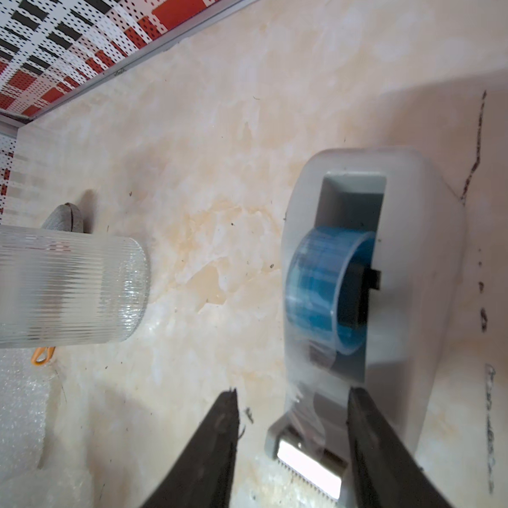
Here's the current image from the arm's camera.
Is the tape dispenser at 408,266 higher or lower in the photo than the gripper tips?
higher
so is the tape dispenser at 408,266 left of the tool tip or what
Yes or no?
no
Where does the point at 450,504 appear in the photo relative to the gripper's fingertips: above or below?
below
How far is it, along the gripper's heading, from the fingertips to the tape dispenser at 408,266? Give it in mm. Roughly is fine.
about 12mm
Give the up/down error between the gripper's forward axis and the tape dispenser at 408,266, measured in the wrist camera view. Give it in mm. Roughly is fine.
46mm up
